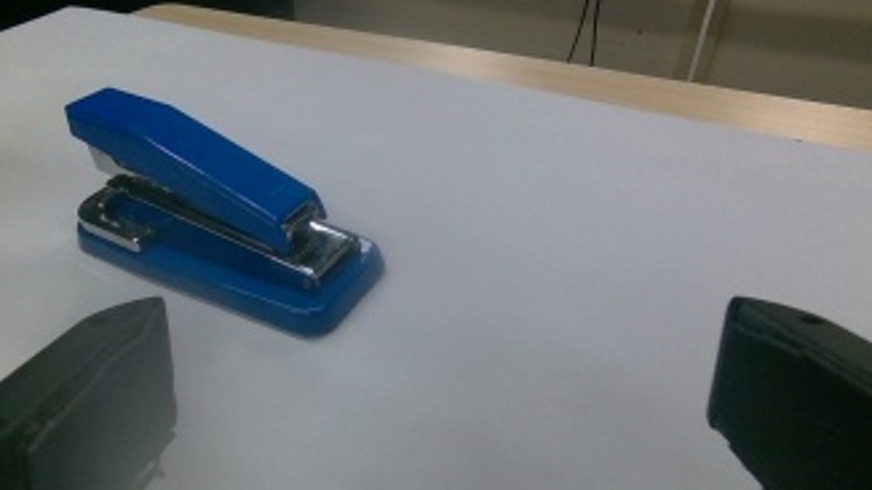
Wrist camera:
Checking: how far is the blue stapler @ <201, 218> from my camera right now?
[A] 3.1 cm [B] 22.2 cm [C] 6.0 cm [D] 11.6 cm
B
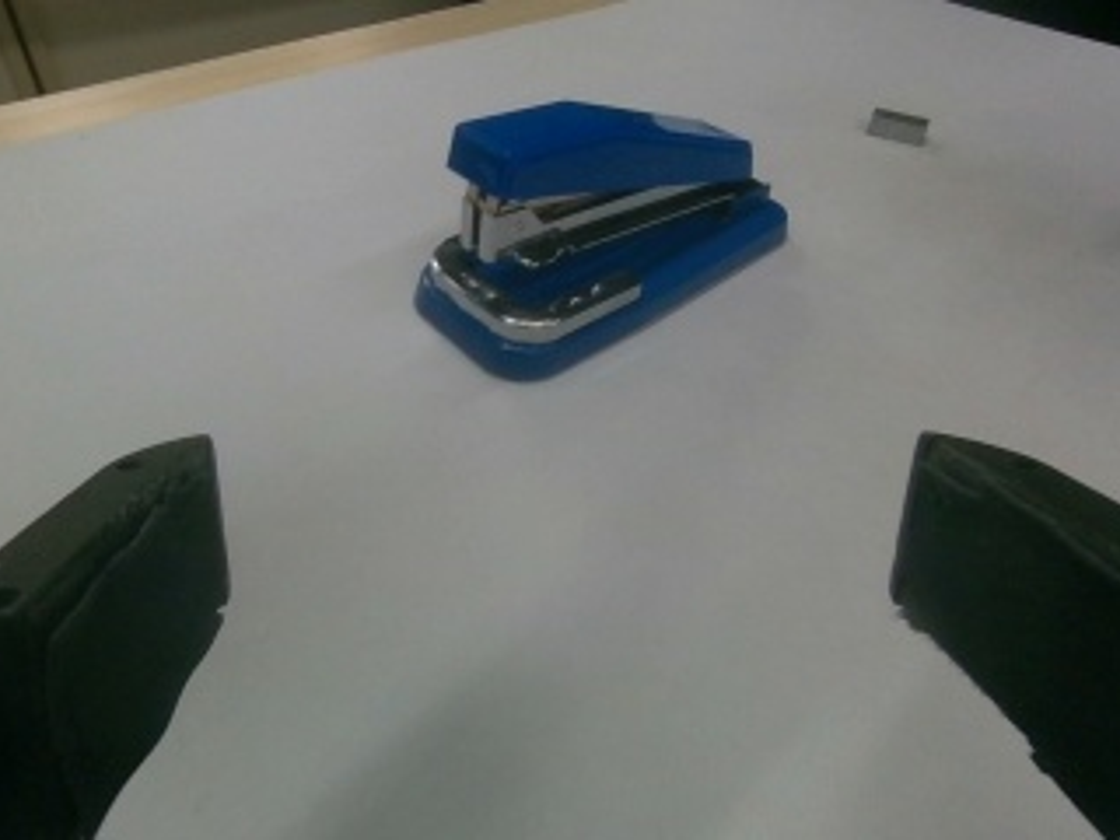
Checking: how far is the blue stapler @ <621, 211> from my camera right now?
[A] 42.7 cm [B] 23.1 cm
B
